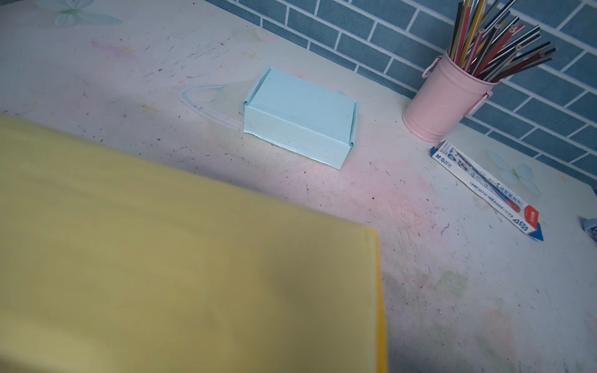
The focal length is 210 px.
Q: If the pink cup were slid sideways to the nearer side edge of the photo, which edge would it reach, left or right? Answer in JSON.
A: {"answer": "right"}
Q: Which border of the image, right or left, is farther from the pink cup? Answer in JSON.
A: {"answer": "left"}
